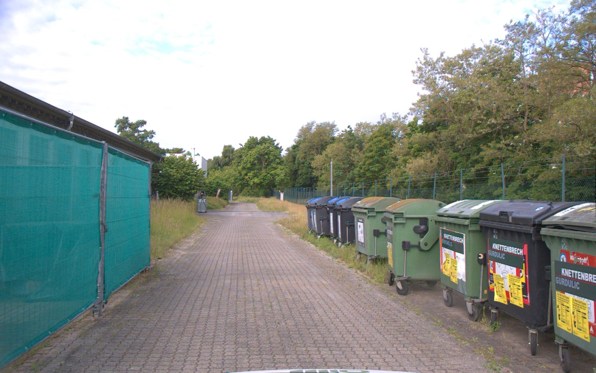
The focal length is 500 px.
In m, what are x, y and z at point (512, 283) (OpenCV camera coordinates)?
(2.23, 1.02, 5.33)

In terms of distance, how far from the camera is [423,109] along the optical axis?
45814mm

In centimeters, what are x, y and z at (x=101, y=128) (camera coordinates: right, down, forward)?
(-852, -223, 2117)

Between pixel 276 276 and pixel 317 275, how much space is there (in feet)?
2.61

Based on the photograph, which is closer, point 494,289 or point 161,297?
point 494,289

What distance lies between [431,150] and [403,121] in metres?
20.9

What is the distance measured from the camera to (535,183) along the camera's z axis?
3535 cm

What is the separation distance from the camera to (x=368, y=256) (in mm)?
10690

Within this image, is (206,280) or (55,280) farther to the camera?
(206,280)

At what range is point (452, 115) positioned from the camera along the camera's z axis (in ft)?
152

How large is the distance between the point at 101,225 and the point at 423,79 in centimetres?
4519

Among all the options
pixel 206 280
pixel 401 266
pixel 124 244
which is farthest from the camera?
pixel 206 280

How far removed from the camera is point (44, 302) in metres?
4.33

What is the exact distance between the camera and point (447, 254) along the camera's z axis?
707 cm

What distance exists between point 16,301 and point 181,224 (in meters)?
16.5

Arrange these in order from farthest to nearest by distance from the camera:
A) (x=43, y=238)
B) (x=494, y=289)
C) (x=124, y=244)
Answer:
(x=124, y=244)
(x=494, y=289)
(x=43, y=238)

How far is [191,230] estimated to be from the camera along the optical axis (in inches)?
798

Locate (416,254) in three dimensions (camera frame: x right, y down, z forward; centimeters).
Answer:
(176, 104, 774)

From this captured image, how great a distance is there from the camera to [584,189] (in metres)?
31.0

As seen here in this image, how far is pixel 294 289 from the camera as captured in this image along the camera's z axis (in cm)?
804

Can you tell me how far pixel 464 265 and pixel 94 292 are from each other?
4490mm

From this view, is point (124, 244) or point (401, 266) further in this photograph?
point (401, 266)

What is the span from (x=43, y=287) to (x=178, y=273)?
5.10m
